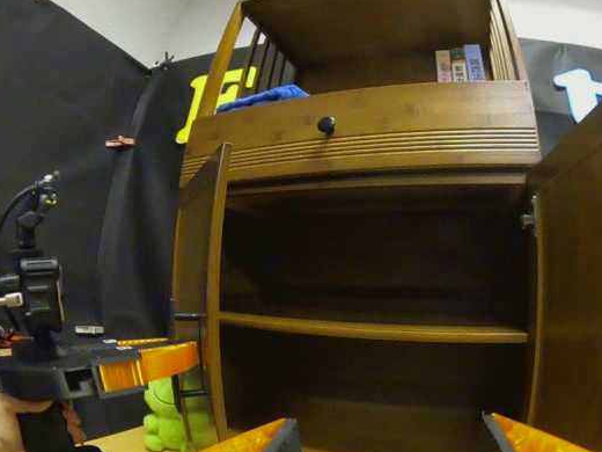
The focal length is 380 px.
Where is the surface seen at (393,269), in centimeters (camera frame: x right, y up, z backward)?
(20.2, -10.9, -79.3)

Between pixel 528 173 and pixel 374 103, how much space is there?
244 millimetres

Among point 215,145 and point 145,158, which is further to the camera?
point 145,158

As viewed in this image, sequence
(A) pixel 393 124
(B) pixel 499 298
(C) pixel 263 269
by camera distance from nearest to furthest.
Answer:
(A) pixel 393 124, (B) pixel 499 298, (C) pixel 263 269

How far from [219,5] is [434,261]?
216.3cm

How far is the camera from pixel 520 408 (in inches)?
14.16

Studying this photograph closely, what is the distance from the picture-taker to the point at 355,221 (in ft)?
2.79

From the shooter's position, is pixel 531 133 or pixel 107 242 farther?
pixel 107 242

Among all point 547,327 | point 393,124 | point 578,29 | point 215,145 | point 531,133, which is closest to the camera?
point 547,327

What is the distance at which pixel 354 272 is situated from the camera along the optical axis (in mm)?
828

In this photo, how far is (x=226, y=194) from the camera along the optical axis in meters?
0.60

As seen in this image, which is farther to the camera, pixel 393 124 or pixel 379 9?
pixel 379 9

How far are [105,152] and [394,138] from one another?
3.610 feet

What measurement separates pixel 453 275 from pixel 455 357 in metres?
0.21

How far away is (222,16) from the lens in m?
1.82

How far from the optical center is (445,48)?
850 millimetres

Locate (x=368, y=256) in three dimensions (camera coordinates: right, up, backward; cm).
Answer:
(15.2, -7.8, -82.3)

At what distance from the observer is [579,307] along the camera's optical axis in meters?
0.24

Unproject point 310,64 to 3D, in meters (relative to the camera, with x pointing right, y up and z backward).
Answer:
(0.005, 0.557, -1.040)

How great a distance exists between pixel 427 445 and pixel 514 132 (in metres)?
0.64

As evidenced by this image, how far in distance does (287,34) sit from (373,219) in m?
0.62

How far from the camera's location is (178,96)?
1277 millimetres

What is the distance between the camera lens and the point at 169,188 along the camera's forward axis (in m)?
1.18
